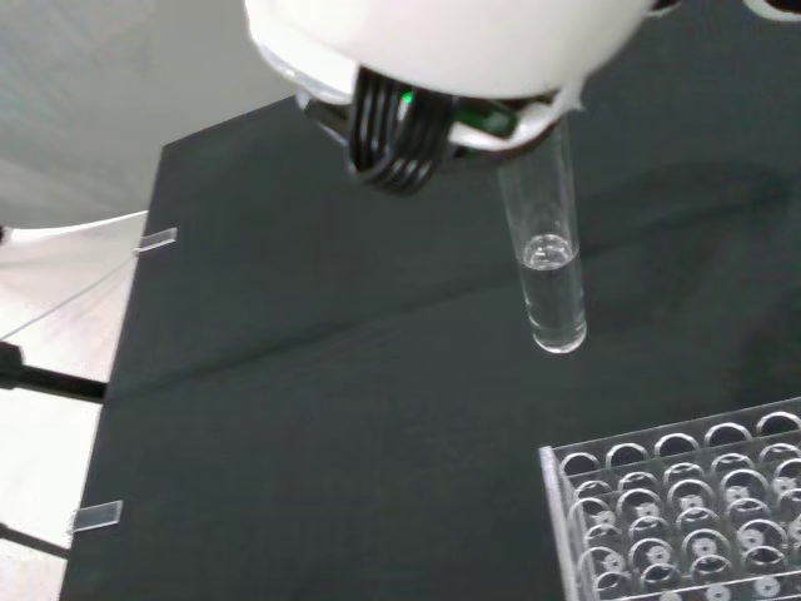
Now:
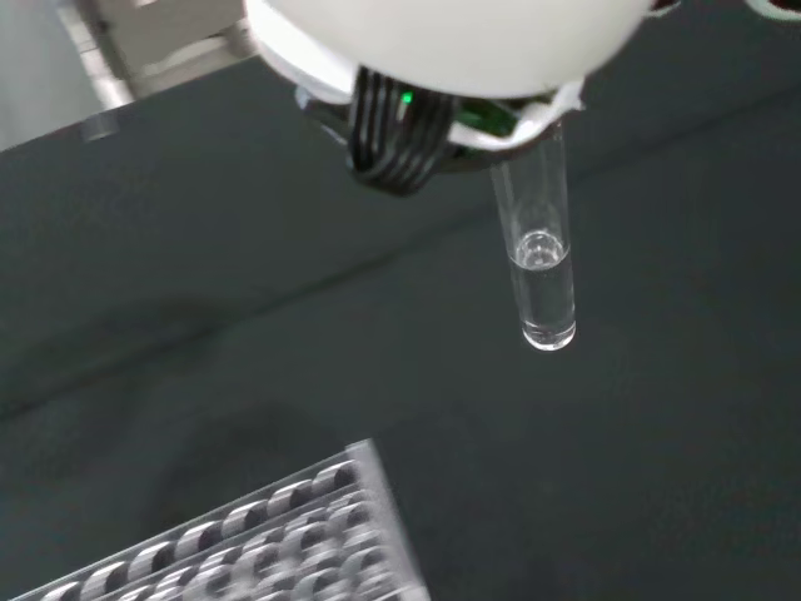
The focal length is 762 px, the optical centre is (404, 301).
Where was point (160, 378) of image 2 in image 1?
[726, 245]
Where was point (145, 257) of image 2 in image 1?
[690, 120]
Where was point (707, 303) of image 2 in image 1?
out of view
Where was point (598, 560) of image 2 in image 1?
out of view
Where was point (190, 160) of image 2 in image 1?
[732, 19]
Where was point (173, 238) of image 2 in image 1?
[721, 101]
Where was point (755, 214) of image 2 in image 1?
out of view
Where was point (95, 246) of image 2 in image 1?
[631, 107]
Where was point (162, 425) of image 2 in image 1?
[735, 292]
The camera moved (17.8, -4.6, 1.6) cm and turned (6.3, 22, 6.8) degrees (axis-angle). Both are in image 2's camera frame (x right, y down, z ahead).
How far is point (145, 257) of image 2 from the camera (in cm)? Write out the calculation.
In image 1: (690, 120)
Lens distortion: small
With the camera's turn undone = (690, 120) rotated by (-6.3, -22, -6.8) degrees = (366, 202)
Disparity in x = 366 - 145 = 221 px
Pixels from centre = 366 - 404 = -38 px
Depth = (focal length * move right - pixels from centre * move ahead) / disparity = (762 * 17.8 - (-38) * 1.6) / 221 = (13563.6 - (-60.8)) / 221 = 13624.4 / 221 = 61.6 cm
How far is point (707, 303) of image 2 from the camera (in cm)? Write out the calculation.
In image 1: out of view, so can't triangulate
Estimated depth: about 51.7 cm
